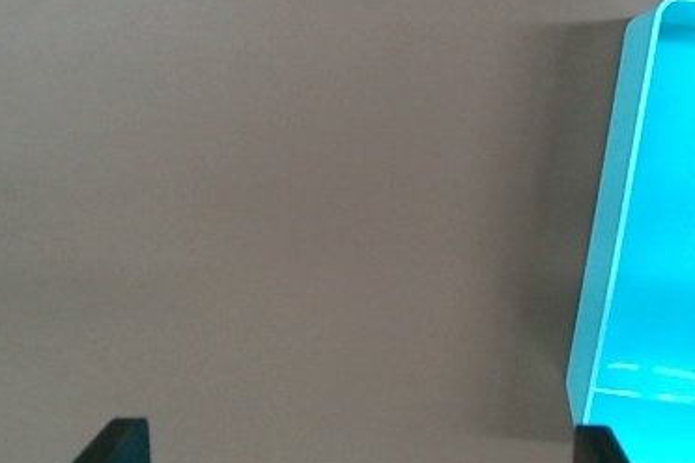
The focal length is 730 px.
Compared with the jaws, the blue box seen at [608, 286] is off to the right.
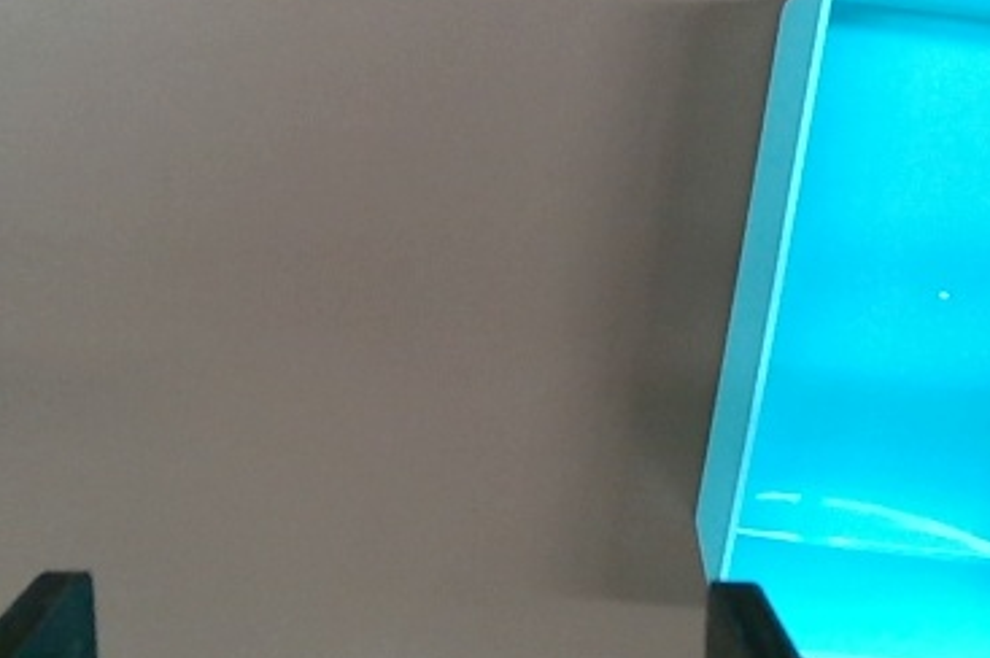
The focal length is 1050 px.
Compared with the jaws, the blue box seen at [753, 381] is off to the right.
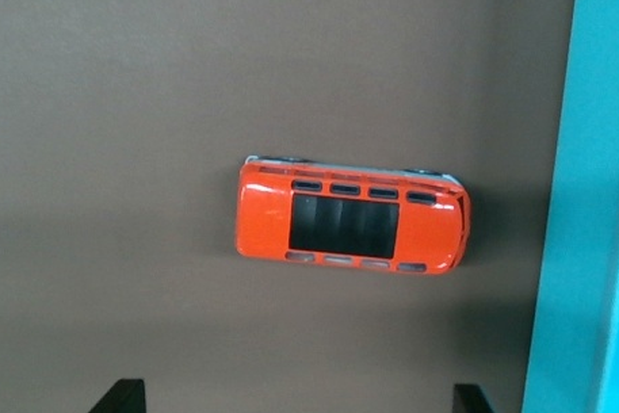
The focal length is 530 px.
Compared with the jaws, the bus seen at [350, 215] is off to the right.
